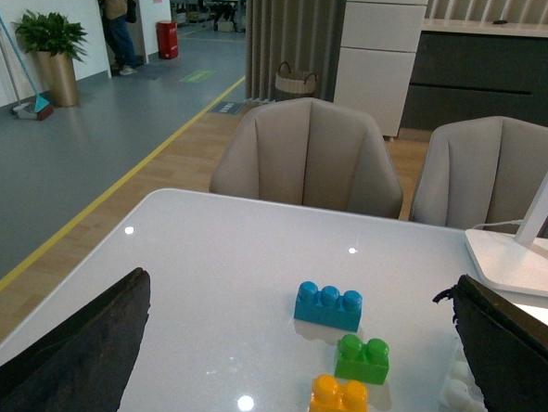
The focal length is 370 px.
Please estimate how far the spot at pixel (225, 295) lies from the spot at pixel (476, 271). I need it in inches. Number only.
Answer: 18.3
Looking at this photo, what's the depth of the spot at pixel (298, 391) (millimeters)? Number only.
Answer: 456
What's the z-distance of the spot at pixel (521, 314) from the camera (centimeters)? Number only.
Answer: 8.3
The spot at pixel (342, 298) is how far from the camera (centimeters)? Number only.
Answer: 52.8
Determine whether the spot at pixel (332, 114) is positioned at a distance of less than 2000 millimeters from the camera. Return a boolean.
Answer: true
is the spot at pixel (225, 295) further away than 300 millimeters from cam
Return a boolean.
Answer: true
